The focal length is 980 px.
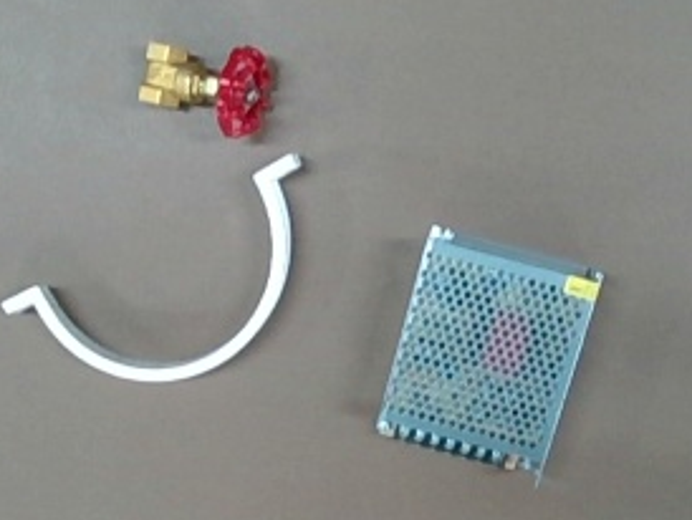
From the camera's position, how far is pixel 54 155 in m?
0.601

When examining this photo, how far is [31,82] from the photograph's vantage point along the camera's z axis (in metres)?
0.599

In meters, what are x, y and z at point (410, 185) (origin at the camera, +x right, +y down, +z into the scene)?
(0.038, -0.043, 0.589)

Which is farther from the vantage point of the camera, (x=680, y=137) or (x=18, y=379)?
(x=18, y=379)

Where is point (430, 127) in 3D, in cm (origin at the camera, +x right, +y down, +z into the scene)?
(5.0, -7.7, 58.5)

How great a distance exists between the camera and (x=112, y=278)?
23.83 inches

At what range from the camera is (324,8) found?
1.916 feet

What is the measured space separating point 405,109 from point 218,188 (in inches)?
4.76

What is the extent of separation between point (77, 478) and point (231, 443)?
0.103 meters

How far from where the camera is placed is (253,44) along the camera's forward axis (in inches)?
23.16

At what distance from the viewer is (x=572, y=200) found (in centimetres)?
58.3

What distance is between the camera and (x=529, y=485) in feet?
1.963

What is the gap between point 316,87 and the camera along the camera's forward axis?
1.928 feet

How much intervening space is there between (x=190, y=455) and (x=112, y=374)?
70 millimetres

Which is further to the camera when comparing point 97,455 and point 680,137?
point 97,455

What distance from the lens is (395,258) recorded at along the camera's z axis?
593 millimetres

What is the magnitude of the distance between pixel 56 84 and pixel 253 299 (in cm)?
17.4

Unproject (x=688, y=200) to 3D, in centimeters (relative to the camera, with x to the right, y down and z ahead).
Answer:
(20.1, -3.4, 57.9)

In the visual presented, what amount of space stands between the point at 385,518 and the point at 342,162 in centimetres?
22.2

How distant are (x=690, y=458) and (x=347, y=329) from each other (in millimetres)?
225
